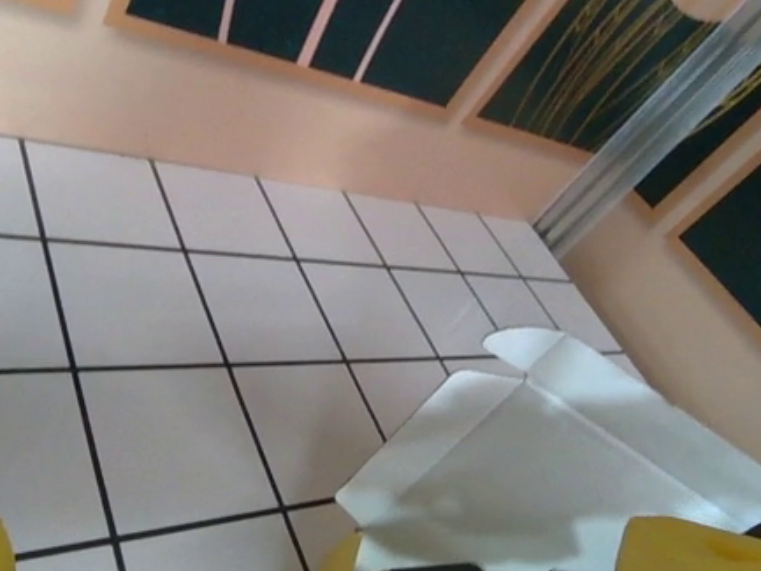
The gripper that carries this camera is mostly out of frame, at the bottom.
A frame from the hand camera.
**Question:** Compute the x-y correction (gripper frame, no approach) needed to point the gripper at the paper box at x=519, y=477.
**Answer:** right: 97 mm and down: 143 mm

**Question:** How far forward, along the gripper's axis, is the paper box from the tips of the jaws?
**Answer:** roughly 180 mm

